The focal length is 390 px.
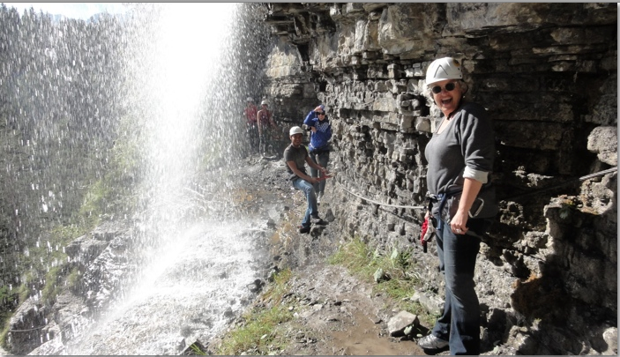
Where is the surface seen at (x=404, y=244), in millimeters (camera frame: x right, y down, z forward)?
(1143, 801, 4738)

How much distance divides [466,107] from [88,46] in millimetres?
25827

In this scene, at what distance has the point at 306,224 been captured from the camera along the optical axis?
7.67m

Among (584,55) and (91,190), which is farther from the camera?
(91,190)

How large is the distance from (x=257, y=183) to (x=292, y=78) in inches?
133

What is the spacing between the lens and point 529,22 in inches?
105

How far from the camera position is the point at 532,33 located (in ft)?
9.25

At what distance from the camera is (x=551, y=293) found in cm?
290

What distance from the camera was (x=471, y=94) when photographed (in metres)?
3.33

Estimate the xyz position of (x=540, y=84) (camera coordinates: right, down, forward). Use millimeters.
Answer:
(1770, -726, 3008)

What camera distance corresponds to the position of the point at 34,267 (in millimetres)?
12734

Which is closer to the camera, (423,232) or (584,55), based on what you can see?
(584,55)

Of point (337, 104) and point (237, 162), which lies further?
point (237, 162)

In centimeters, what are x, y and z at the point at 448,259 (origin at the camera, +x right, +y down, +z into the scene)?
(97, 57, 275)

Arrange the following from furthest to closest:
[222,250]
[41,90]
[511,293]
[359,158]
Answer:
[41,90]
[222,250]
[359,158]
[511,293]

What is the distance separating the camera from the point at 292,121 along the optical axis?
42.4 ft

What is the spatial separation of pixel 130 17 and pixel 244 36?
919cm

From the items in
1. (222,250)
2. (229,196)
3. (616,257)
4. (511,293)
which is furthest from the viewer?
(229,196)

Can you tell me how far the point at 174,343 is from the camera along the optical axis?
19.0 ft

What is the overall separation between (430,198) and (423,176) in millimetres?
1310

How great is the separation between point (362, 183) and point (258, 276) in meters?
2.59

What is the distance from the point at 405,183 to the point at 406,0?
2064mm

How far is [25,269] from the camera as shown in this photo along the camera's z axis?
42.6 feet
